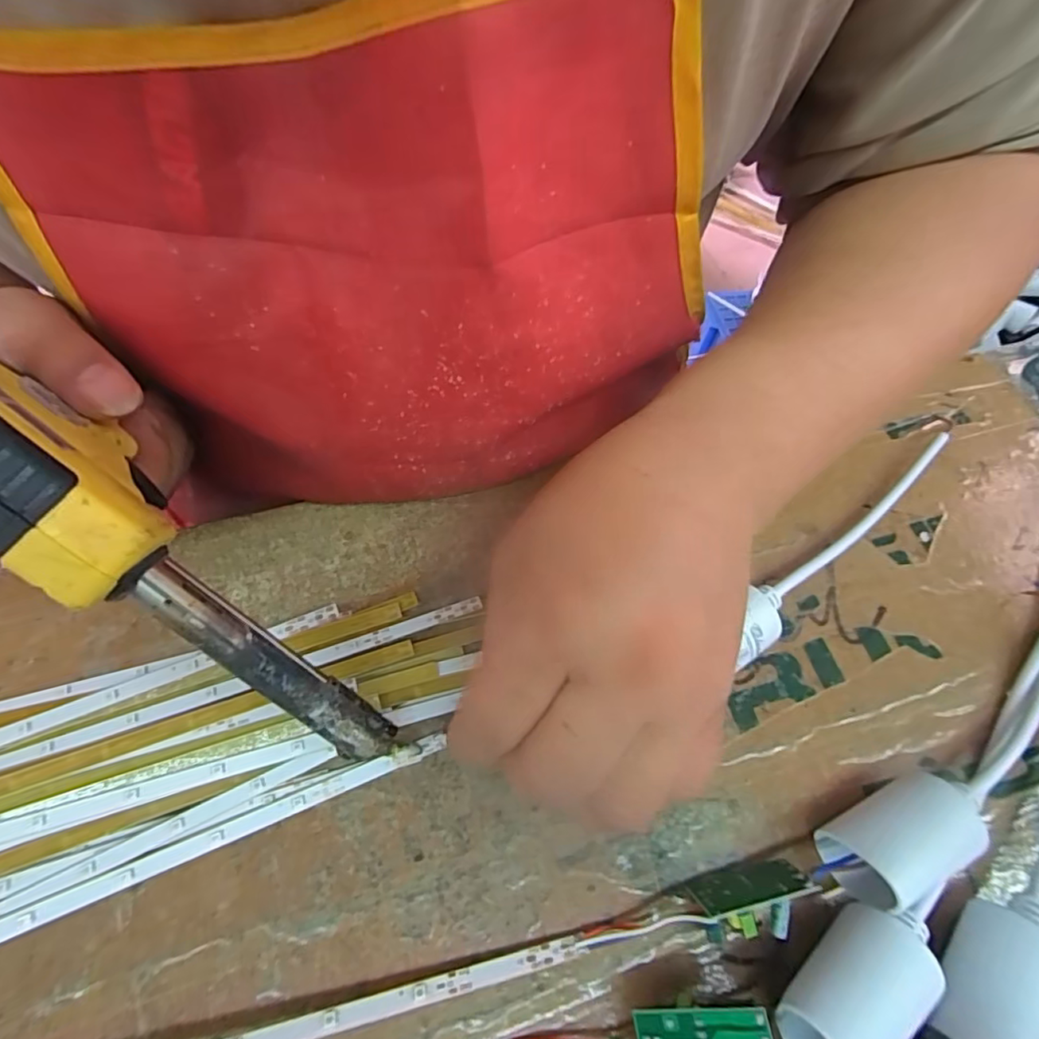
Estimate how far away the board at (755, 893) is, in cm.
17.5
